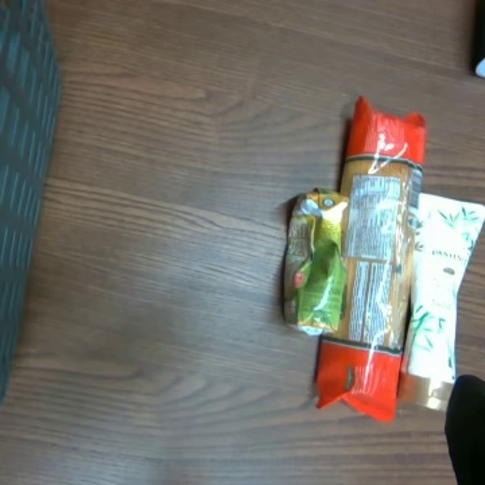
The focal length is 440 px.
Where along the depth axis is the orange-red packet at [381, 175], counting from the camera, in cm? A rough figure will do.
42 cm

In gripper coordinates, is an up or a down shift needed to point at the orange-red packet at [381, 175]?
down

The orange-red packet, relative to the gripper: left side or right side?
right

